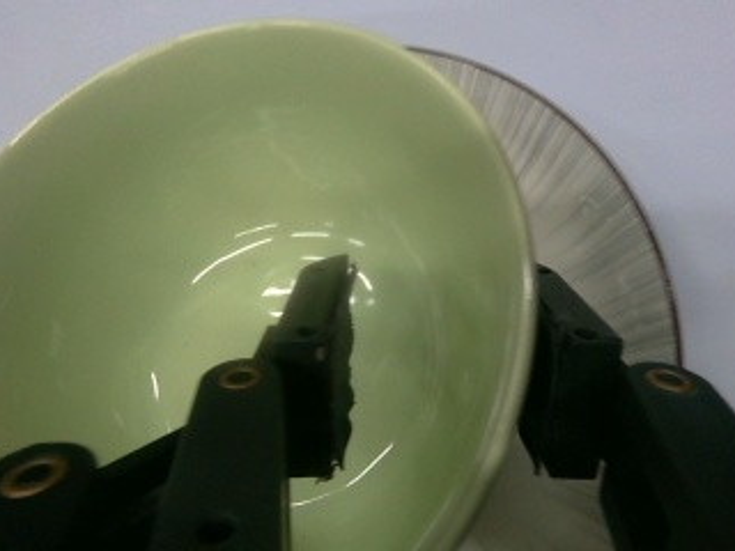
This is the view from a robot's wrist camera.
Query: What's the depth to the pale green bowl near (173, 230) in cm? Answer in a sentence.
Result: It's roughly 16.5 centimeters from the lens.
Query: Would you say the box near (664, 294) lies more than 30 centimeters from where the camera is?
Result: No box in view, so I can't say.
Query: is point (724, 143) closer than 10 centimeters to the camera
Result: No
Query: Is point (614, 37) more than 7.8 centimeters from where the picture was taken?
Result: Yes
